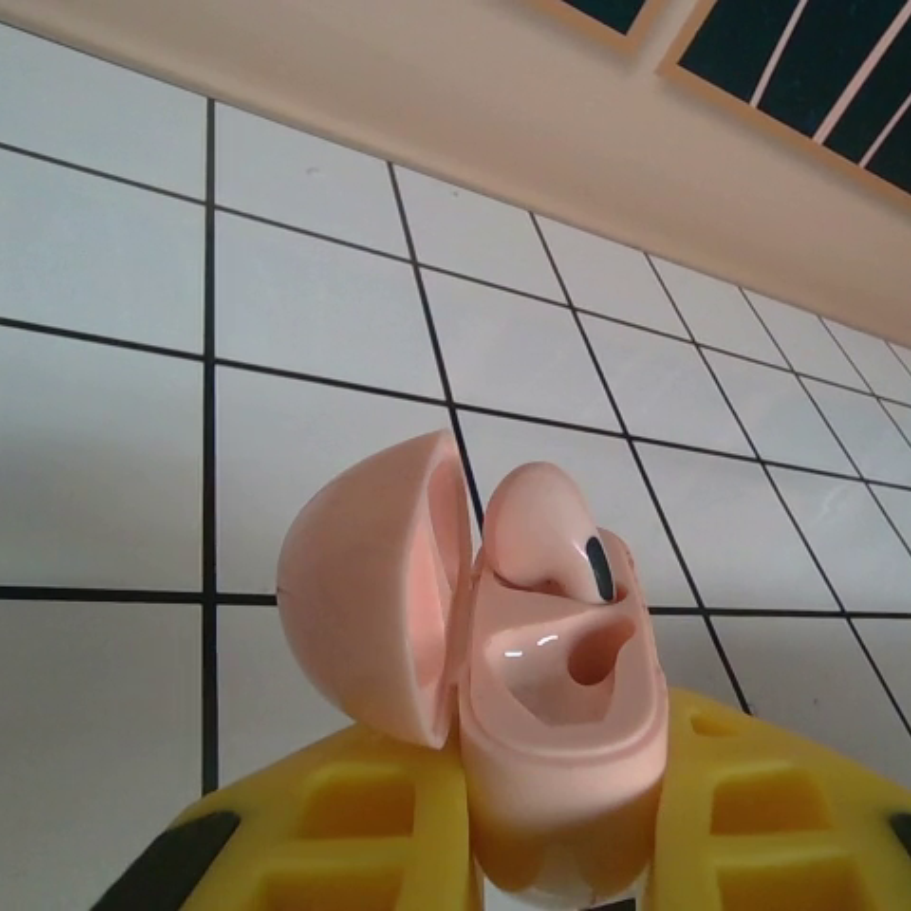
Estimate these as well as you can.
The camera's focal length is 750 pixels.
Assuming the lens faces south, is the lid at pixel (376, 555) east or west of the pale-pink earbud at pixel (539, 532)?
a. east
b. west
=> a.
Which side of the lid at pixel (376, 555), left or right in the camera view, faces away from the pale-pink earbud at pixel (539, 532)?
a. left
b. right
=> a.
